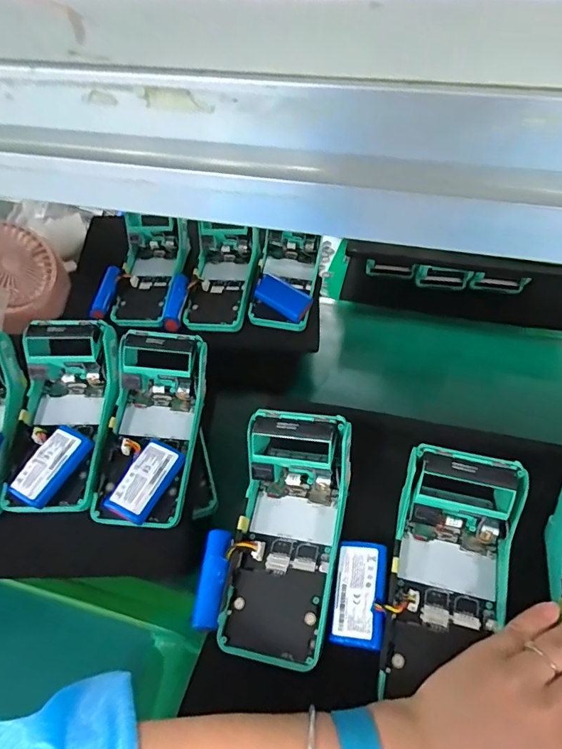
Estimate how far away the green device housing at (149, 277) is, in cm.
61.5
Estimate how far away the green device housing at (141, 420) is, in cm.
40.7
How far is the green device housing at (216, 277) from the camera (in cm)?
58.9
